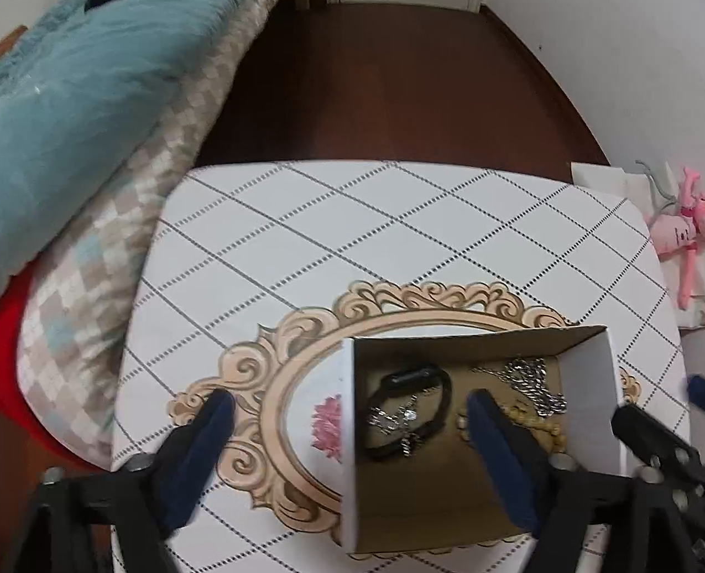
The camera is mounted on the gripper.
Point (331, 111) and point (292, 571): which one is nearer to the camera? Point (292, 571)
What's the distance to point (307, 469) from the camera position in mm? 216 millimetres
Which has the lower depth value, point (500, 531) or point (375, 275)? Point (500, 531)
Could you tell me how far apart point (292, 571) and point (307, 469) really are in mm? 86 millimetres
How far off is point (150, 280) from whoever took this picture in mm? 276 millimetres
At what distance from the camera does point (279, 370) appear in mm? 245 millimetres
